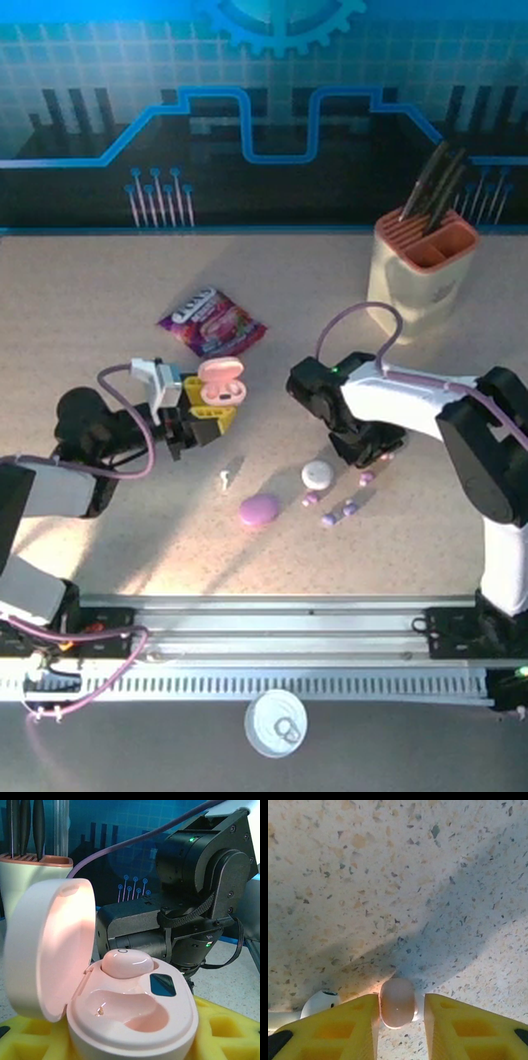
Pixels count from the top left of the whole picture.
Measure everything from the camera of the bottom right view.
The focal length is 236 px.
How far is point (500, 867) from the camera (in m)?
0.10
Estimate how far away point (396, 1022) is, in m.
0.09
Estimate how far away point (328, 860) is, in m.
0.07
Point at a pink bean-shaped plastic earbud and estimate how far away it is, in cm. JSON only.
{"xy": [397, 1003], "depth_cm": 9.0}
